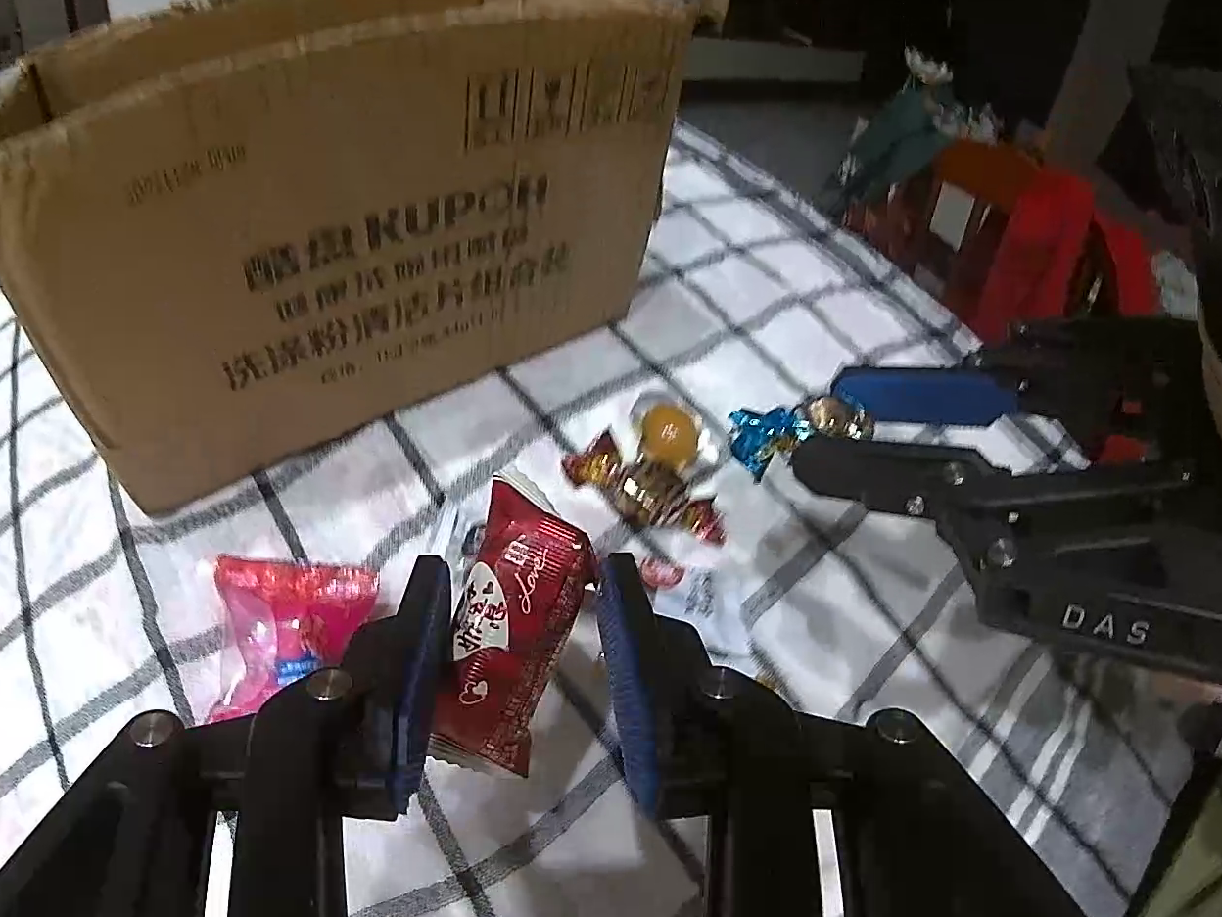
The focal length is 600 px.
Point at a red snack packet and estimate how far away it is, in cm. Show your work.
Pixel: (521, 600)
Edges: (456, 611), (563, 642)
Apparent span = sqrt((563 - 456)**2 + (642 - 611)**2) = 111 px
Real span ~ 2.2 cm
Distance = focal length * real span / apparent span = 600 * 2.2 / 111 = 11.9 cm
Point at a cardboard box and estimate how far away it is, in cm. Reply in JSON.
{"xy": [260, 219], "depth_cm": 14.5}
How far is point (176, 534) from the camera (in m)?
0.198
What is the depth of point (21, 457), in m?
0.211
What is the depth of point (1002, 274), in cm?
46.3
